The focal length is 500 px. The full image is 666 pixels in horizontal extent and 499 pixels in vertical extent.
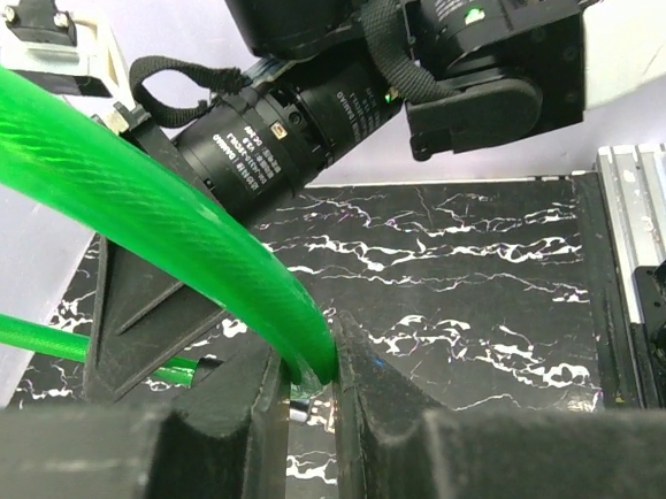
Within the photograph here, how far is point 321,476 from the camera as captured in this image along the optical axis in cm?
49.9

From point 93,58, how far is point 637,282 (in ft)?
1.867

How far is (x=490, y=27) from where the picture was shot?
201mm

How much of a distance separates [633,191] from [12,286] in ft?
2.662

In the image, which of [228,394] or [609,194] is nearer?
[228,394]

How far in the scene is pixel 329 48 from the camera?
22.1 centimetres

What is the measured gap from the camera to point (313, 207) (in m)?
0.721

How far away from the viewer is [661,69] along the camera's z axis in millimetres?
209

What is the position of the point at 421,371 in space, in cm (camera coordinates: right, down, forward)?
(9.7, 13.4, 54.5)

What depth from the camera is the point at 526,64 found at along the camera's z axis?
0.203m

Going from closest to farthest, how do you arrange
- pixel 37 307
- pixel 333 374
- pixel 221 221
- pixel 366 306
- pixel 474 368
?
pixel 221 221 < pixel 333 374 < pixel 474 368 < pixel 366 306 < pixel 37 307

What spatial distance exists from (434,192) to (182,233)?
645 millimetres

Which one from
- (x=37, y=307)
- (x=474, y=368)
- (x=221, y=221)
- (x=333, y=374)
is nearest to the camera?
(x=221, y=221)

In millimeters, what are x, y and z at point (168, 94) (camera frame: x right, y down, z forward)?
(-204, -191, 611)

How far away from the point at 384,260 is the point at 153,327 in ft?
1.470

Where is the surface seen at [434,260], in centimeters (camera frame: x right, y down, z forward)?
(12.6, 1.4, 62.7)

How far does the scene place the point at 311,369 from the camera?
0.105m

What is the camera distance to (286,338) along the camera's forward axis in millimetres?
96

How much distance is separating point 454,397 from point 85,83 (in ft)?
1.465

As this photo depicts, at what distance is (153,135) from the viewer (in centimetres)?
19.9

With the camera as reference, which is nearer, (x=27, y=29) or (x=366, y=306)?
(x=27, y=29)

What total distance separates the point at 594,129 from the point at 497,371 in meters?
0.351
